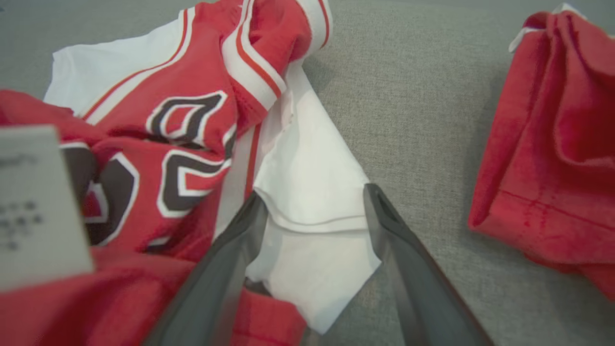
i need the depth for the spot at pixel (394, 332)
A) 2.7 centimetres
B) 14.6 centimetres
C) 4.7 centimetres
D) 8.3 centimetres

D)

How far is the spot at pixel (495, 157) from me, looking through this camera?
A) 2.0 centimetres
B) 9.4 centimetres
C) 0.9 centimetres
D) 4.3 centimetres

B)

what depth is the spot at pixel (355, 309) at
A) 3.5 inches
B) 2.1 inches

A)

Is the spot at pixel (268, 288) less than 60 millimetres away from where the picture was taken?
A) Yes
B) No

B)

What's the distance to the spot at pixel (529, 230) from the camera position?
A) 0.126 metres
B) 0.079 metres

B)

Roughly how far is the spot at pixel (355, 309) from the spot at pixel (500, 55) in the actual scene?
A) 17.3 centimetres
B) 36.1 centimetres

A)

